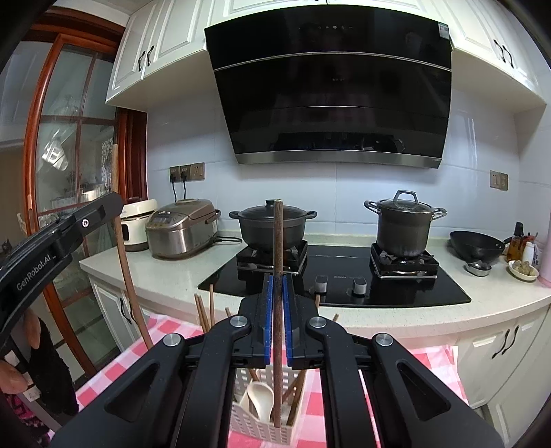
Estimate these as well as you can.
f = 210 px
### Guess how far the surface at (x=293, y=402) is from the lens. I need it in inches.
Approximately 8.8in.

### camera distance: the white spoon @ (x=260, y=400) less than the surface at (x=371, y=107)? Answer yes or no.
yes

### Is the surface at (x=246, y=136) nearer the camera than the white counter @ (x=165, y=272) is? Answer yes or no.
no

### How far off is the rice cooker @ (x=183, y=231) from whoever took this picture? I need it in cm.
The rice cooker @ (x=183, y=231) sits about 78.4cm away.

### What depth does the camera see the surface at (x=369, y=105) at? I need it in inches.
About 24.6in from the camera.

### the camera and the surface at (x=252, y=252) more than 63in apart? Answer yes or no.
no

